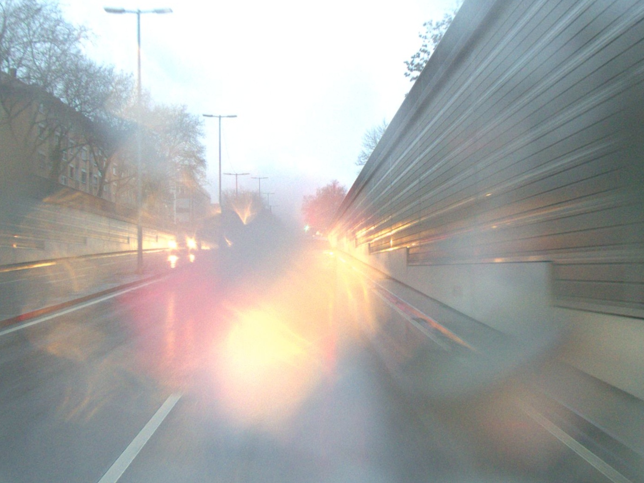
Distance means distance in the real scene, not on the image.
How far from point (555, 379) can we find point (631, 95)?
2.76 meters

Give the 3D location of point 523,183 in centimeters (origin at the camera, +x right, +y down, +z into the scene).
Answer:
(271, -74, 1008)

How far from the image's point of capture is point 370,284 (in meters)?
24.2

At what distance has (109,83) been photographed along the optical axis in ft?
192

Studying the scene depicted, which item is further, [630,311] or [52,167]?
[52,167]

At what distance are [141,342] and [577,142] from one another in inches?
259

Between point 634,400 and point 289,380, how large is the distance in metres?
3.52

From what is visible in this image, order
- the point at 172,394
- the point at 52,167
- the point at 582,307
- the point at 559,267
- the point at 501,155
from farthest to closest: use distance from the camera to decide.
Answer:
the point at 52,167
the point at 501,155
the point at 559,267
the point at 582,307
the point at 172,394

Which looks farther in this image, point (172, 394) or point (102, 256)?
point (102, 256)

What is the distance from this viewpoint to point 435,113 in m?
16.7

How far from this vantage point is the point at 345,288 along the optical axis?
79.9 ft

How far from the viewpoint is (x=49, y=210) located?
135 feet

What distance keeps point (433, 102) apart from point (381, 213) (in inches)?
457

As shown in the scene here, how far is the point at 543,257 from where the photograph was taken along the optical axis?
9.38 meters

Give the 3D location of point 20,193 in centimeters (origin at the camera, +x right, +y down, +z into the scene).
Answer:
(-1465, -224, 3637)

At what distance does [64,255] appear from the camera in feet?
143

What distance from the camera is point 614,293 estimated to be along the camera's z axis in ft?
23.7

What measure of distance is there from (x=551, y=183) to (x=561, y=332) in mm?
1702

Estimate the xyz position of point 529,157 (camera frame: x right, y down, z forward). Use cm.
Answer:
(276, -107, 999)

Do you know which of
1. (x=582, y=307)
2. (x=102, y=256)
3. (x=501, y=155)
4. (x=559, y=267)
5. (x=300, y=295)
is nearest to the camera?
(x=582, y=307)

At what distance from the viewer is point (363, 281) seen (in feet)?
84.1

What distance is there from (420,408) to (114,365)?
391 cm
